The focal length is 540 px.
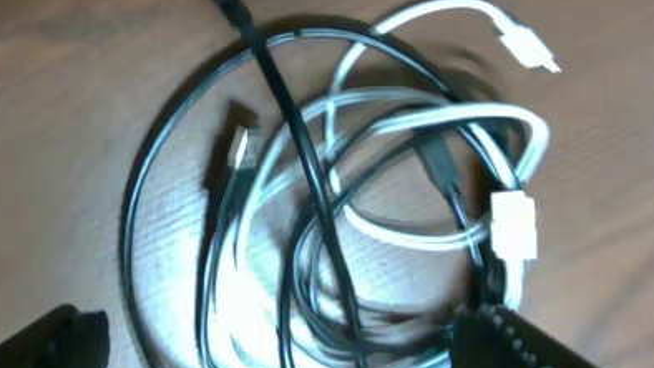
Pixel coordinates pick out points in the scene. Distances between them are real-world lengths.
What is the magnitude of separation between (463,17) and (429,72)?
2.6cm

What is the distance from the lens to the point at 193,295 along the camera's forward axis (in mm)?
203

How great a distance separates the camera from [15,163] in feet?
0.558

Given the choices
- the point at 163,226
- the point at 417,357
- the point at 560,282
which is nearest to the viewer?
the point at 163,226

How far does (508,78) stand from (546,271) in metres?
0.092

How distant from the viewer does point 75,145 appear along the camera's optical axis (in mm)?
175

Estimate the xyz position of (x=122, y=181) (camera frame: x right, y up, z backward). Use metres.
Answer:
(-0.071, 0.001, -0.183)

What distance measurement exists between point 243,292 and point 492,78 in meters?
0.129

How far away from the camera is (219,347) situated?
212 mm

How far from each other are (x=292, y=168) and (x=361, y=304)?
0.066 m

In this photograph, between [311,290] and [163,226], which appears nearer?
[163,226]

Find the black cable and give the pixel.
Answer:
[249,32]

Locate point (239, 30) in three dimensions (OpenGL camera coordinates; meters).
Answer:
(-0.030, 0.053, -0.180)

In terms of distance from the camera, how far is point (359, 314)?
0.222m

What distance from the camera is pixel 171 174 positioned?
18.8 centimetres

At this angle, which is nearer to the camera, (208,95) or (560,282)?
(208,95)

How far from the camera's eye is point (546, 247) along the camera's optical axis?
24.9cm

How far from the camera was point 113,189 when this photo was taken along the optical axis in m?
0.183
